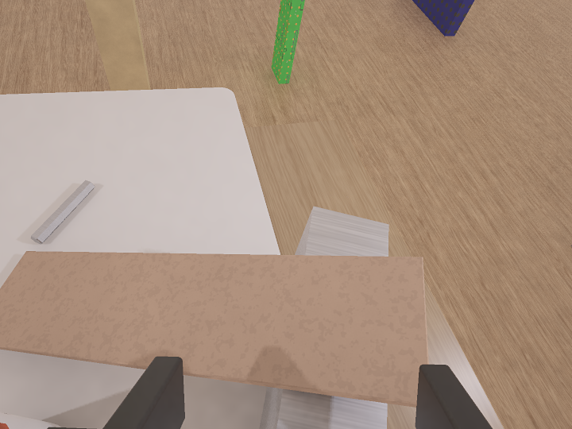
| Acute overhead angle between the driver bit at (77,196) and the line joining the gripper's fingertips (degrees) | 71 |
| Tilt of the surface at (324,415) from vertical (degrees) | 90 |
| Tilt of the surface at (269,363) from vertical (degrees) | 65 |
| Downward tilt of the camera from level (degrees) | 55 |
